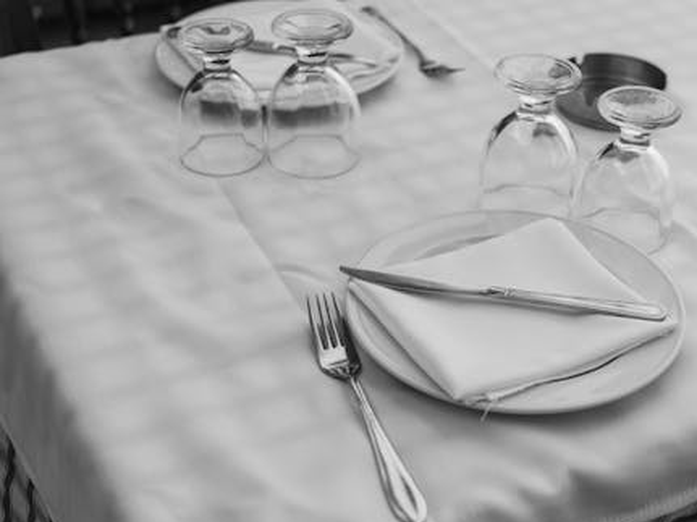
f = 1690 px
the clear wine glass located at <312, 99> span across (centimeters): 7
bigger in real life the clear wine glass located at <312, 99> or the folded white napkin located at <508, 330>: folded white napkin
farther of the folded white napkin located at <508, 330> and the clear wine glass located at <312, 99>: clear wine glass
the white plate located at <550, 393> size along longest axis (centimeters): 23
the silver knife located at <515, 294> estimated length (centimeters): 22
